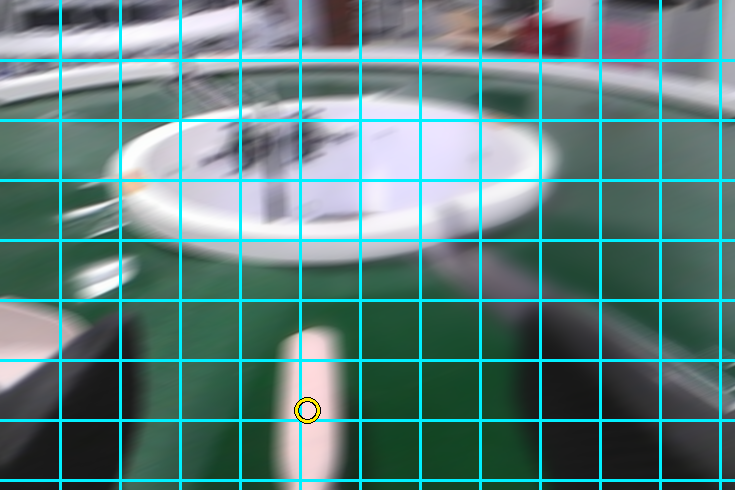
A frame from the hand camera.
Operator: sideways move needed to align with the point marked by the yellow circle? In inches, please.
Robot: Should be 0.3 in to the left.
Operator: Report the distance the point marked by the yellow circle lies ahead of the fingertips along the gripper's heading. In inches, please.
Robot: The point marked by the yellow circle: 9.4 in.
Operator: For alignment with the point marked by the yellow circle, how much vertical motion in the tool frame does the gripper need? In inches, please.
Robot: Go 8.5 in down.
